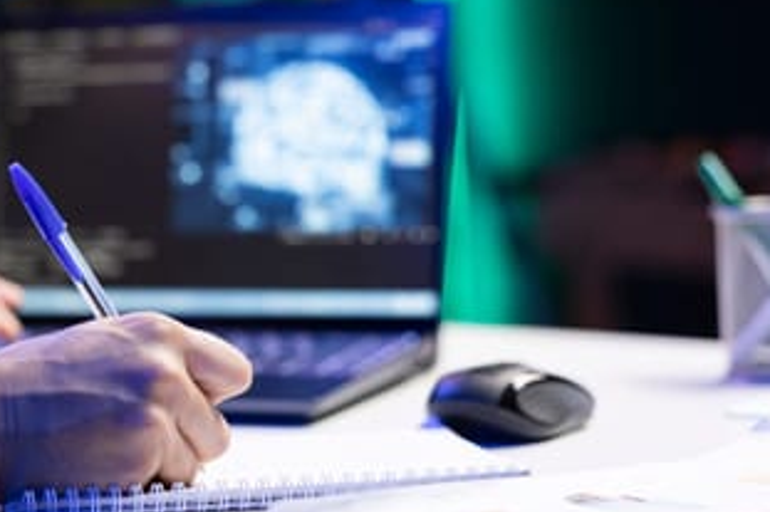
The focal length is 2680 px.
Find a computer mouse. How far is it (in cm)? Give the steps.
Location: (508, 404)
Edges: (429, 399), (592, 406)
Apparent size = √((592 − 429)² + (406 − 399)²) = 163 px
Physical size ≈ 8.3 cm
Depth = focal length × physical size ÷ apparent size = 2680 × 8.3 ÷ 163 = 136.5 cm
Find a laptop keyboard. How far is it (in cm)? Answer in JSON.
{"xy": [256, 347], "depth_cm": 162.1}
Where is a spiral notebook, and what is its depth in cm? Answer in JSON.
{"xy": [276, 473], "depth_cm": 125.0}
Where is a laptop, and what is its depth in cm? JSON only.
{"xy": [229, 181], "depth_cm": 173.7}
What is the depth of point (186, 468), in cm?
123.6
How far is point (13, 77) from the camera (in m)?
1.81
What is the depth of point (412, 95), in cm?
169.0
